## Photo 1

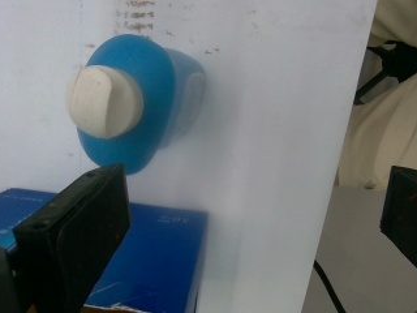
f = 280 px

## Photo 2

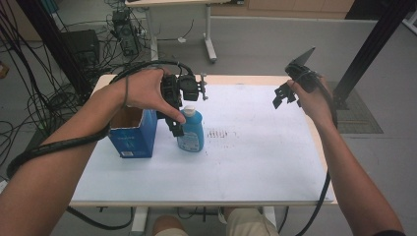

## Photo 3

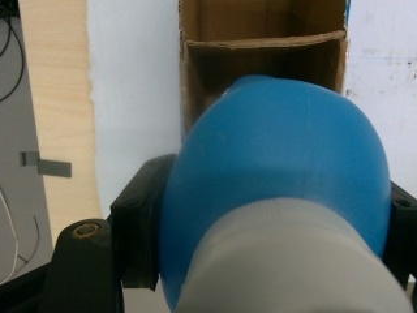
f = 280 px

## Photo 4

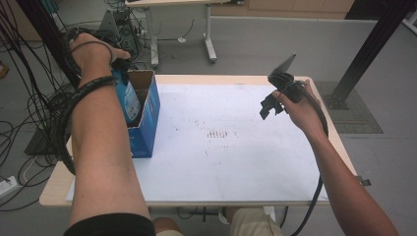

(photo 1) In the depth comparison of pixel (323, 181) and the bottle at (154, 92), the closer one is the bottle at (154, 92).
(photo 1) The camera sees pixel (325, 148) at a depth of 32.7 centimeters.
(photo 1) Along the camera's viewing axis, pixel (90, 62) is 15.7 centimeters out.
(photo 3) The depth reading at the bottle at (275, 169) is 6.7 centimeters.
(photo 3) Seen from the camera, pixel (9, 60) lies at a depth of 105.8 centimeters.
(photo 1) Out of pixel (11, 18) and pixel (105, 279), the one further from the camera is pixel (11, 18).
